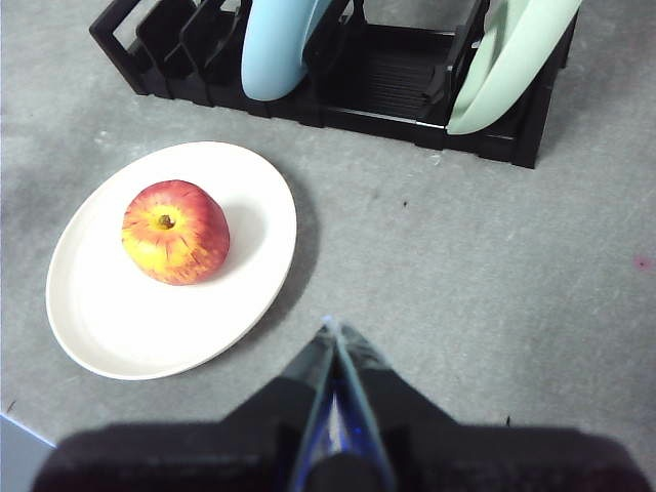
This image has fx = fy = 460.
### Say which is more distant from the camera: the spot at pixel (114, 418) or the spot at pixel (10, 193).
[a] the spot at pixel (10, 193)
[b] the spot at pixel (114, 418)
[a] the spot at pixel (10, 193)

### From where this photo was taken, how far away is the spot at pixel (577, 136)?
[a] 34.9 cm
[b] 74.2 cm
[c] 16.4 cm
[a] 34.9 cm

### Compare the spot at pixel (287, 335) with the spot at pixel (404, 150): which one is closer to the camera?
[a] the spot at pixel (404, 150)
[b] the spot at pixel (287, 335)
[b] the spot at pixel (287, 335)

